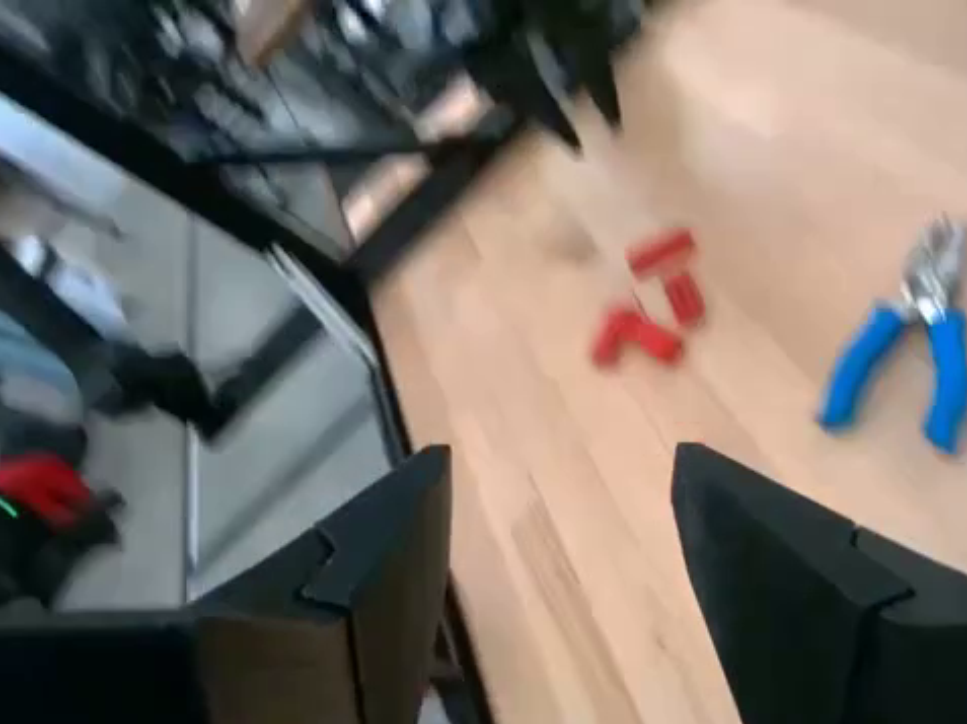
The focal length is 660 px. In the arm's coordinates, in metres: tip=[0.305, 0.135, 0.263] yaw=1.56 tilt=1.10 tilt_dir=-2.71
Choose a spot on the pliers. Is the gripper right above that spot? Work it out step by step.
Pliers: at (949, 374)
Where the gripper would land: (937, 668)
Error right in the picture ~ 0.049 m
Error up in the picture ~ 0.127 m
Picture right, in the arm's axes = (cos(yaw), sin(yaw)) = (cos(1.56), sin(1.56)) = (0.011, 1.000)
Picture up, in the arm's axes = (-sin(yaw), cos(yaw)) = (-1.000, 0.011)
Move = error right * picture right + error up * picture up = 0.049 * (0.011, 1.000) + 0.127 * (-1.000, 0.011) = (-0.126, 0.050) m
Target = tip + move = (0.305, 0.135) + (-0.126, 0.050) = (0.179, 0.185) m
Distance to move = sqrt((-0.126)**2 + 0.050**2) = 0.136 m
Lined up (within 0.02 m)? 0.136 >= 0.02, so no
